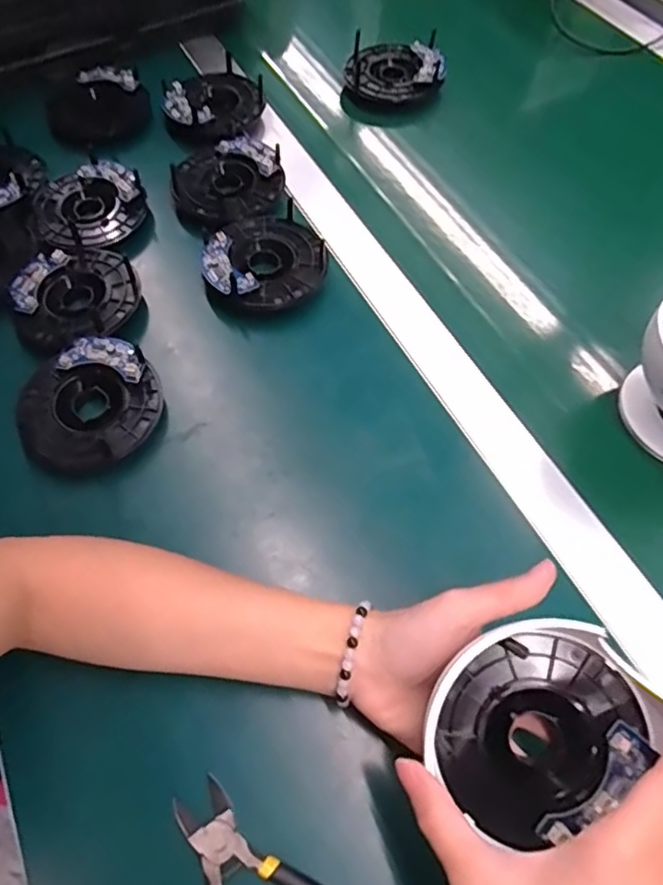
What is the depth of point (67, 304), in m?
0.456
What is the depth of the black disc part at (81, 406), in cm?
42.4
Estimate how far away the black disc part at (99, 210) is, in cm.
52.0
